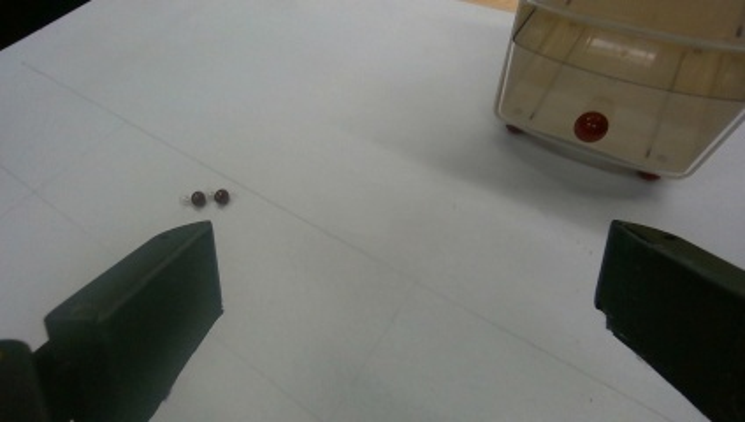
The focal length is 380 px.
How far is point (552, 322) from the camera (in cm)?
21.2
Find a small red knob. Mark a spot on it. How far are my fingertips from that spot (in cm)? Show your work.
Where the fingertips would meet: at (402, 232), depth ≈ 11.2 cm
Small red knob: at (591, 125), depth ≈ 21.5 cm
Ahead = object depth − fingertip depth = 21.5 − 11.2 = 10.3 cm
Right of the fingertips ≈ 11.5 cm
Down from the fingertips ≈ -5.4 cm
Straight-line distance = √(ahead² + right² + down²) = √(10.3² + 11.5² + (-5.4)²) = 16.4 cm
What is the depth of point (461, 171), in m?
0.278
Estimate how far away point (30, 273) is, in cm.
26.5
